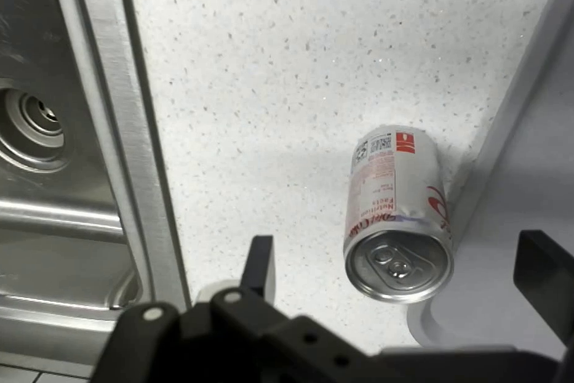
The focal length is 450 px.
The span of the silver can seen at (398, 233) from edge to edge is 5.2 centimeters.
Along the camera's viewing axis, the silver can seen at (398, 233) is 21.4 centimeters out.
